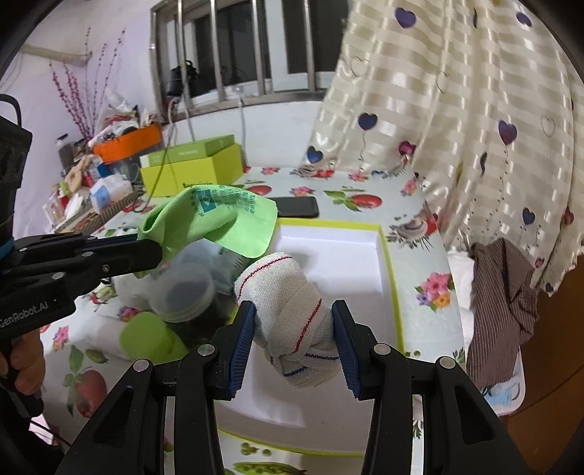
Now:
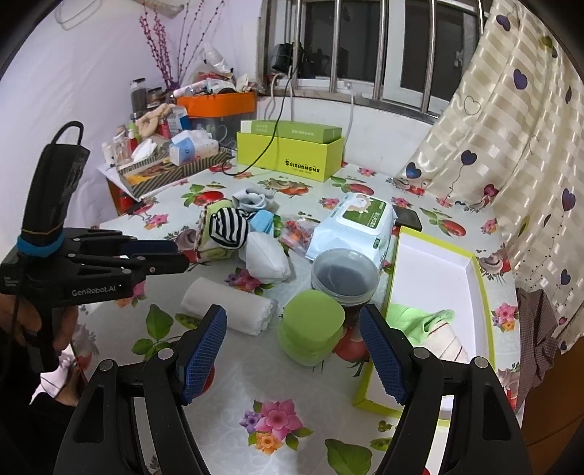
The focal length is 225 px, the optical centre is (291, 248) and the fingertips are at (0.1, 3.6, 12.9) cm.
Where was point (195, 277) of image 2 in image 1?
[99, 317]
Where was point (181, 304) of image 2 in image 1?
[87, 341]
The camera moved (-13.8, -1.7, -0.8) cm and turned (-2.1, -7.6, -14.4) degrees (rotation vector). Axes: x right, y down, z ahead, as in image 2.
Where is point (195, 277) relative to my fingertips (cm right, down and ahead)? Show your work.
In image 1: (99, 317)
Lens distortion: too large to triangulate
Depth by eye ≈ 27.0 cm
Right of the camera ≈ -12.4 cm
Down from the camera ≈ 3.8 cm
Offset = (right, down, depth) - fingertips = (-12.4, 3.8, 27.0) - (0.1, 3.6, 12.9) = (-12.5, 0.2, 14.1) cm
Between the fingers? no
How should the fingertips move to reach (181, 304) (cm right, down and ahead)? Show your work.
In image 1: (87, 341)
Lens distortion: too large to triangulate
Depth by eye ≈ 22.8 cm
Right of the camera ≈ -12.4 cm
Down from the camera ≈ 6.4 cm
Offset = (right, down, depth) - fingertips = (-12.4, 6.4, 22.8) - (0.1, 3.6, 12.9) = (-12.5, 2.8, 9.9) cm
Between the fingers? no
